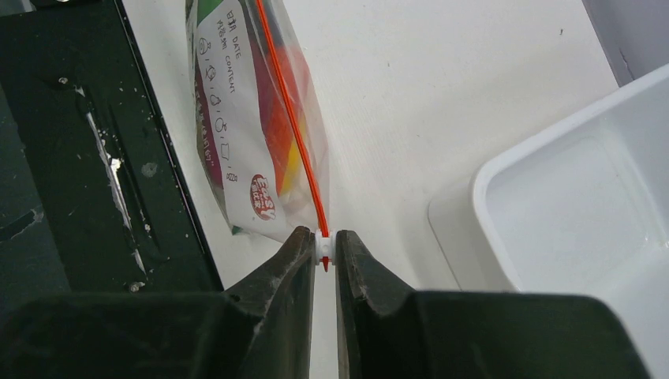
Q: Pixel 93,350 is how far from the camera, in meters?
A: 0.029 m.
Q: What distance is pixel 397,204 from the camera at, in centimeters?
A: 44.9 cm.
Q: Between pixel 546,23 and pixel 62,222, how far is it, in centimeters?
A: 73.2 cm.
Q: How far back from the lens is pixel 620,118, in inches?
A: 21.0 in.
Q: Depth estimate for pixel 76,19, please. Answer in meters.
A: 0.388 m.
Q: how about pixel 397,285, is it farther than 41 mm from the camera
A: Yes.
